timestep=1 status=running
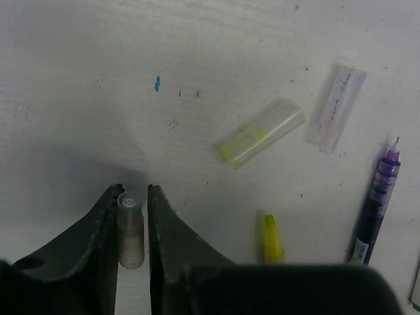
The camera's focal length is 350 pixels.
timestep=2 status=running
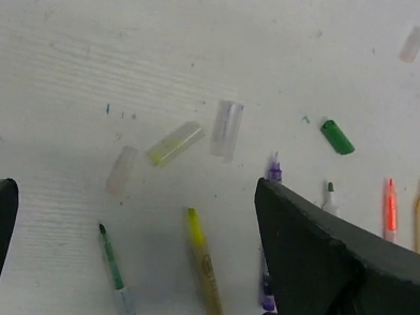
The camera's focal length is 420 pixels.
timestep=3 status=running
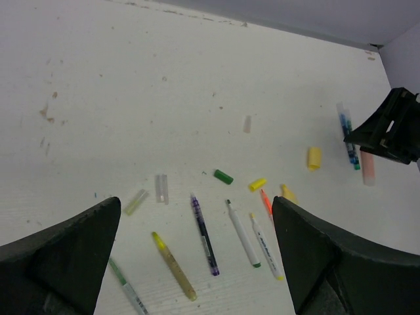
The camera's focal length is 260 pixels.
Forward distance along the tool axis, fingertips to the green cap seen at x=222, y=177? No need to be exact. 7 inches more.
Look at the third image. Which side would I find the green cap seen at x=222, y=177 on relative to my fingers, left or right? My answer: right.
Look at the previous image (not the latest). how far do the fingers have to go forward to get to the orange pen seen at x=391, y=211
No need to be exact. Around 4 inches to go.
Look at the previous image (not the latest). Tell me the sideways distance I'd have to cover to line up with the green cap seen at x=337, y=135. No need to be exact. For the green cap seen at x=337, y=135: 6 inches to the right.
